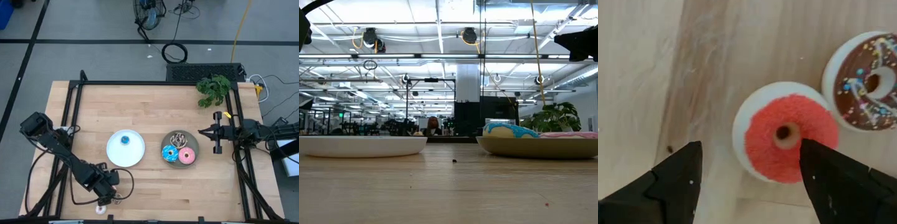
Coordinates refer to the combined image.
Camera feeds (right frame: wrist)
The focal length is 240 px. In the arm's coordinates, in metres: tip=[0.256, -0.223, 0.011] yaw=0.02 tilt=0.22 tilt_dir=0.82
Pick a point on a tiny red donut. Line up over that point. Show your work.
Tiny red donut: at (785, 133)
Where the gripper would land: (748, 144)
Error right in the picture ≈ 0.018 m
Error up in the picture ≈ 0.005 m
Picture right, in the arm's axes = (cos(yaw), sin(yaw)) = (cos(0.02), sin(0.02)) = (1.000, 0.020)
Picture up, in the arm's axes = (-sin(yaw), cos(yaw)) = (-0.020, 1.000)
Move = error right × picture right + error up × picture up = 0.018 × (1.000, 0.020) + 0.005 × (-0.020, 1.000) = (0.018, 0.005) m
Goal = tip + move = (0.256, -0.223) + (0.018, 0.005) = (0.274, -0.218) m
Length of the move = √(0.018² + 0.005²) = 0.019 m
Lined up before moving (within 0.02 m)? 0.019 < 0.02, so yes
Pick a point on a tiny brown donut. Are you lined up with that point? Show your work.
Tiny brown donut: at (875, 81)
Where the gripper would land: (748, 144)
Error right in the picture ≈ 0.068 m
Error up in the picture ≈ 0.028 m
Picture right, in the arm's axes = (cos(yaw), sin(yaw)) = (cos(0.02), sin(0.02)) = (1.000, 0.020)
Picture up, in the arm's axes = (-sin(yaw), cos(yaw)) = (-0.020, 1.000)
Move = error right × picture right + error up × picture up = 0.068 × (1.000, 0.020) + 0.028 × (-0.020, 1.000) = (0.067, 0.029) m
Goal = tip + move = (0.256, -0.223) + (0.067, 0.029) = (0.323, -0.194) m
Length of the move = √(0.067² + 0.029²) = 0.073 m
Lined up (within 0.02 m)? 0.073 ≥ 0.02, so no
